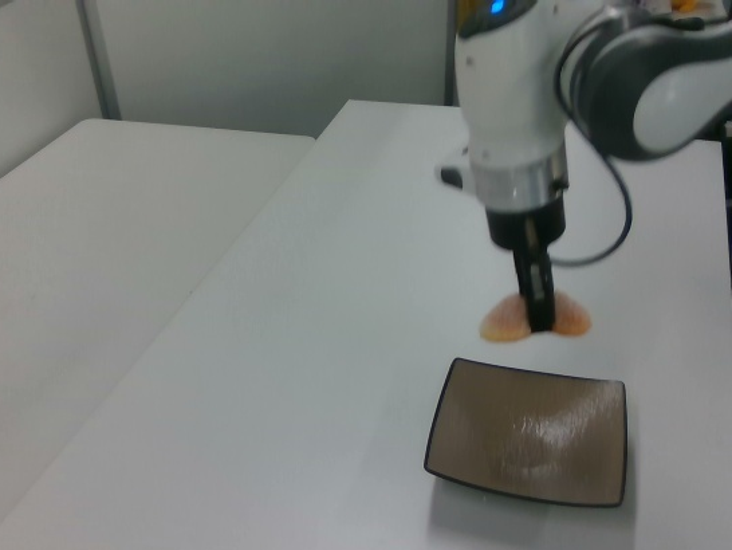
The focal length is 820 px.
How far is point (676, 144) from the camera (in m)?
0.652
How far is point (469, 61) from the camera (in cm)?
69.7
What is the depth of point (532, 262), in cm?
81.7
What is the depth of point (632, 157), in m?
0.669
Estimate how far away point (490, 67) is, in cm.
68.8
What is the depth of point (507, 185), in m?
0.758
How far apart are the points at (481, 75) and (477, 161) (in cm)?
9.4
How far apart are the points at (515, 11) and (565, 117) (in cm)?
11.7
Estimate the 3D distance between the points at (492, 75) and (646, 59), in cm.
12.2
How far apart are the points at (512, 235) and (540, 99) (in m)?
0.144
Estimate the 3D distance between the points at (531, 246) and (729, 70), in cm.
23.5
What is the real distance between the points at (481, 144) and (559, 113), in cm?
7.5
